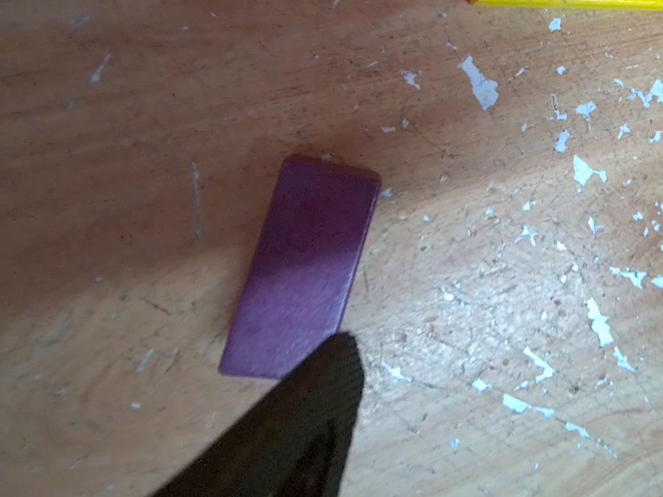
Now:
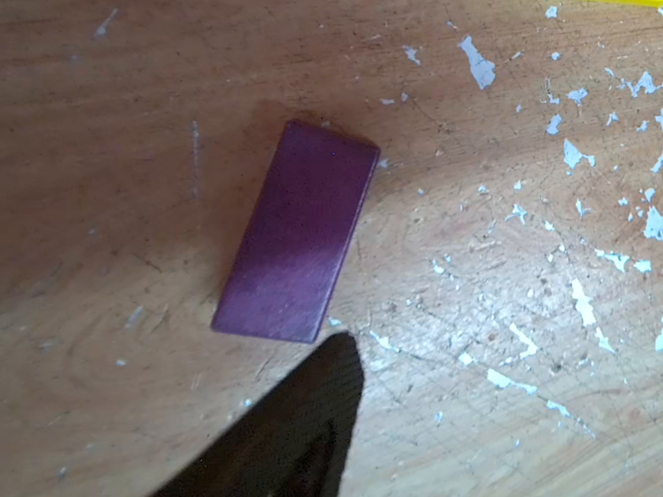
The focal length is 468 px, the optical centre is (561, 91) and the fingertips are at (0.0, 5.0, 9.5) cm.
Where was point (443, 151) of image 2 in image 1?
[447, 176]
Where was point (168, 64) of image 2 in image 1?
[164, 106]
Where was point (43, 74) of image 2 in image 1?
[41, 124]
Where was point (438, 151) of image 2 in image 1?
[442, 176]
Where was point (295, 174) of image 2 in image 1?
[295, 210]
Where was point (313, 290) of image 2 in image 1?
[319, 329]
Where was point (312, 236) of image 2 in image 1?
[316, 273]
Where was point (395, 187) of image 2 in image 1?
[400, 216]
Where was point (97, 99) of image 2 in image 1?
[96, 146]
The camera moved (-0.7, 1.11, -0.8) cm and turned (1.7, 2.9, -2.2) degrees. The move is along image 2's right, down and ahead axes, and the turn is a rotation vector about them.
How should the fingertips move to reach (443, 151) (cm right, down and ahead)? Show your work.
Match in image 1: (447, 176)
Lens distortion: small
With the camera's turn undone = (447, 176) rotated by (-1.7, -2.9, 2.2) degrees = (417, 187)
Parallax in y = 187 − 151 = 36 px
Pixels from centre = 187 − 91 = 96 px
Depth = (focal length × move down − pixels from centre × move ahead) / parallax = (468 × 1.11 − 96 × (-0.8)) / 36 = (519.48 − (-76.8)) / 36 = 596.28 / 36 = 16.6 cm
Right of the camera = (x − centre x) × depth / focal length = (443 − 561) × 16.6 / 468 = -4.2 cm
Down from the camera = (y − centre y) × depth / focal length = (151 − 91) × 16.6 / 468 = 2.1 cm
From the fingertips = (right, down, depth) − fingertips = (-4.2, 2.1, 16.6) − (0.0, 5.0, 9.5) = (-4.2, -2.9, 7.1) cm
Is that point where the fingertips would close? no
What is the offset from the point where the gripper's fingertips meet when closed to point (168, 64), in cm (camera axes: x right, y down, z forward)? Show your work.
Match in image 1: (164, 106)
Lens distortion: small
With the camera's turn undone = (164, 106) rotated by (-1.7, -2.9, 2.2) degrees = (120, 104)
Parallax in x = 120 − 168 = -48 px
Pixels from centre = 120 − 561 = -441 px
Depth = (focal length × move right − pixels from centre × move ahead) / parallax = (468 × (-0.7) − (-441) × (-0.8)) / (-48) = (-327.6 − 352.8) / (-48) = -680.4 / (-48) = 14.2 cm
Right of the camera = (x − centre x) × depth / focal length = (168 − 561) × 14.2 / 468 = -11.9 cm
Down from the camera = (y − centre y) × depth / focal length = (64 − 91) × 14.2 / 468 = -0.8 cm
From the fingertips = (right, down, depth) − fingertips = (-11.9, -0.8, 14.2) − (0.0, 5.0, 9.5) = (-11.9, -5.8, 4.7) cm
Is that point where the fingertips would close? no
